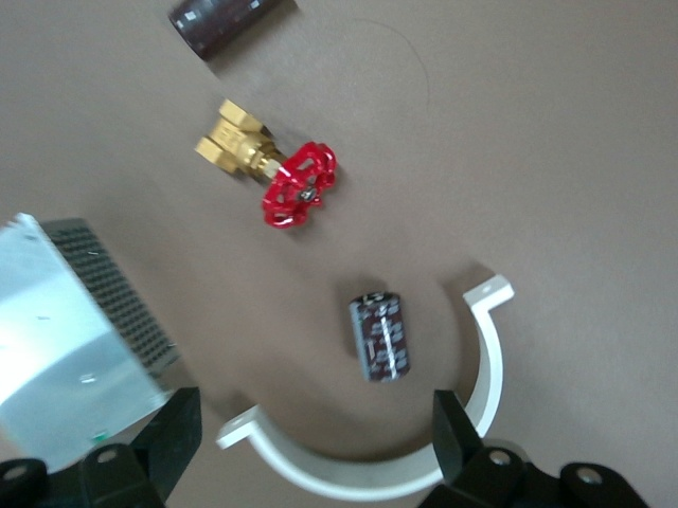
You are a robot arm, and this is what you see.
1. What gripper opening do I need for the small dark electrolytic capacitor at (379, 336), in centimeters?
My estimate is 3.0 centimeters.
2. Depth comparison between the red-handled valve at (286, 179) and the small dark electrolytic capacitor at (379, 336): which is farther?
That's the small dark electrolytic capacitor.
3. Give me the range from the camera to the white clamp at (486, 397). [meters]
It's 0.240 meters away.
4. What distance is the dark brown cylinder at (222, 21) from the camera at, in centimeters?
The dark brown cylinder at (222, 21) sits about 21.6 centimeters away.
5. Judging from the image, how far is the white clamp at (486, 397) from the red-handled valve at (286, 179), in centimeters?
~16.9 centimeters
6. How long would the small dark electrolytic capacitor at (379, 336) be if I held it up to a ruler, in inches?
close to 2.1 inches
